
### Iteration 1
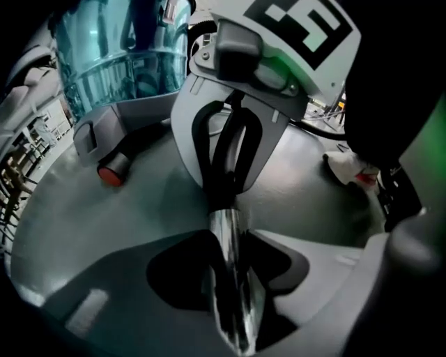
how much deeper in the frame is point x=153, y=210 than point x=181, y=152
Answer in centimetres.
About 2.3 cm.


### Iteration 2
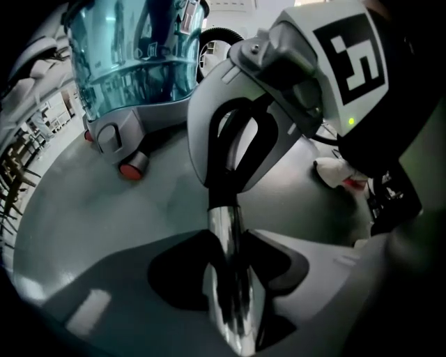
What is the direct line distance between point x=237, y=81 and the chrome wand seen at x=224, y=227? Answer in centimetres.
Approximately 12.0 cm.

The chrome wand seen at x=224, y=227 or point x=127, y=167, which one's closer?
The chrome wand seen at x=224, y=227 is closer.


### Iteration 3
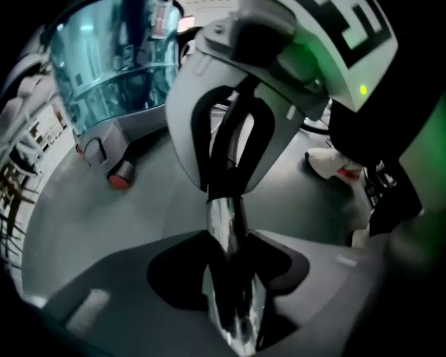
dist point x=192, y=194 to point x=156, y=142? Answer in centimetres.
I get 17.5 cm.

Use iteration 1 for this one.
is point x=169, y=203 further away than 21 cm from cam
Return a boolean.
False


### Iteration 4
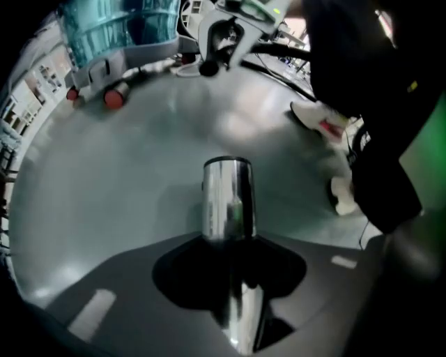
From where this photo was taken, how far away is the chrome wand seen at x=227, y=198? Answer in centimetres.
The chrome wand seen at x=227, y=198 sits about 8.1 cm away.

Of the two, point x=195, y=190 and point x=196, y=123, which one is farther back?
I think point x=196, y=123.

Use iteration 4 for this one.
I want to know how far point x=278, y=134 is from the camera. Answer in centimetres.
About 20.3 cm from the camera.

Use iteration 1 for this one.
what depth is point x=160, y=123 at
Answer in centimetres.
I'd estimate 24.9 cm.

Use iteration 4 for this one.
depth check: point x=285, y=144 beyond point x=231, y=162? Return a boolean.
True

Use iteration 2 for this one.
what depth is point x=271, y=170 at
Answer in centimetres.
23.0 cm.

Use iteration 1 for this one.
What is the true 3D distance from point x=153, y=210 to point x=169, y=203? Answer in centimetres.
The distance is about 2.2 cm.

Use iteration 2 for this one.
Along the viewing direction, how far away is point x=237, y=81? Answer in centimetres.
7.1 cm.

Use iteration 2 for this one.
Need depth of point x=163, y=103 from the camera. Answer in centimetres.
Looks like 15.1 cm.

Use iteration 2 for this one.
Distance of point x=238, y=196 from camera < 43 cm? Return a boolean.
True

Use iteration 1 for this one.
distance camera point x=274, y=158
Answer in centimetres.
About 20.8 cm from the camera.

